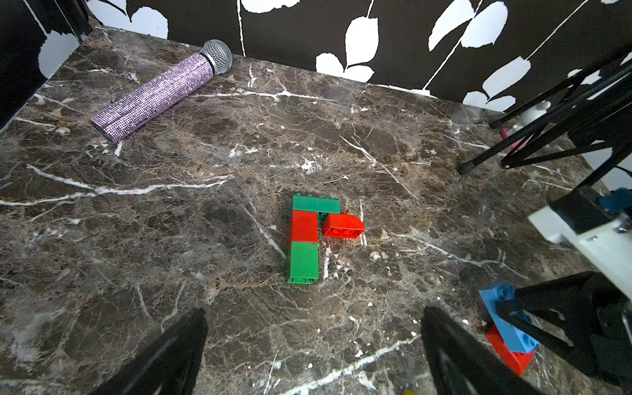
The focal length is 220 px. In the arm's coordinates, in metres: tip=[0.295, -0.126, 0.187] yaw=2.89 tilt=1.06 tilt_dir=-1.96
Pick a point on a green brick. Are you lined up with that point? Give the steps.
Green brick: at (303, 251)
Where the gripper would land if it went straight down: (273, 333)
Error right in the image ≈ 0.025 m
Error up in the image ≈ 0.075 m
Image right, in the arm's axes = (cos(yaw), sin(yaw)) = (cos(2.89), sin(2.89)) = (-0.969, 0.249)
Image up, in the arm's axes = (-sin(yaw), cos(yaw)) = (-0.249, -0.969)
Move = error right · image right + error up · image up = 0.025 · (-0.969, 0.249) + 0.075 · (-0.249, -0.969) = (-0.043, -0.066) m
New position = tip + move = (0.295, -0.126) + (-0.043, -0.066) = (0.252, -0.192) m
Length of the move = √((-0.043)² + (-0.066)²) = 0.079 m
Lined up (within 0.02 m)? 0.079 ≥ 0.02, so no
